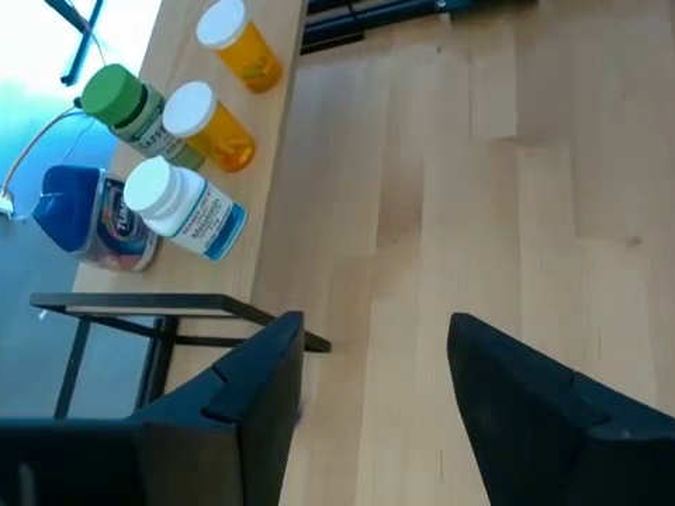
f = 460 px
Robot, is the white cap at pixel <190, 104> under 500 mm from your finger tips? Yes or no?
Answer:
yes
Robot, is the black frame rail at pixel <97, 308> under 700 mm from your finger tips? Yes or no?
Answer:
yes
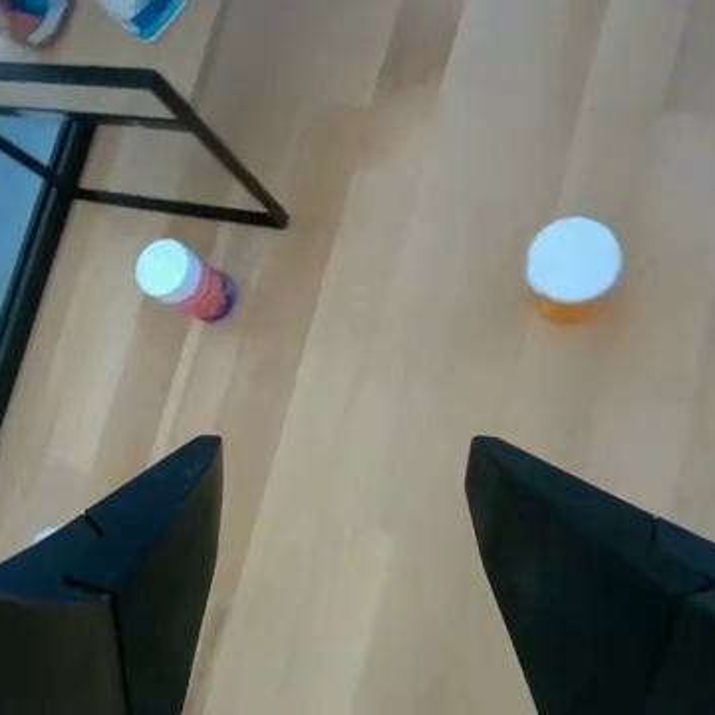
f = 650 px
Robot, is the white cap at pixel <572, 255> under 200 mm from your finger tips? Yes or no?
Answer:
no
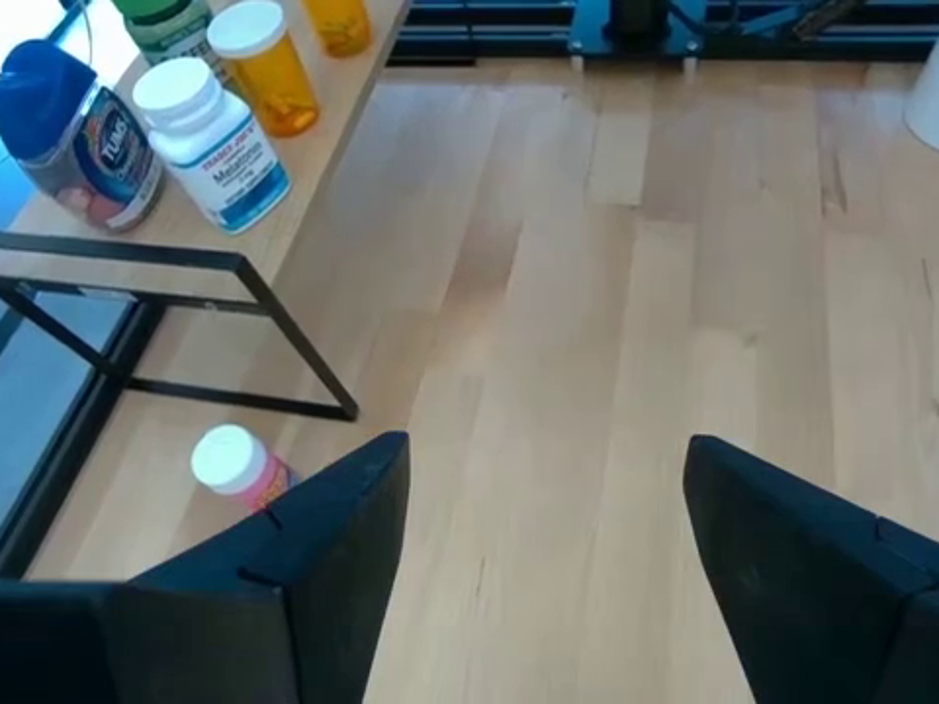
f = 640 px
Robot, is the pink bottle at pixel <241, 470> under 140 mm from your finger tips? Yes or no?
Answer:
no
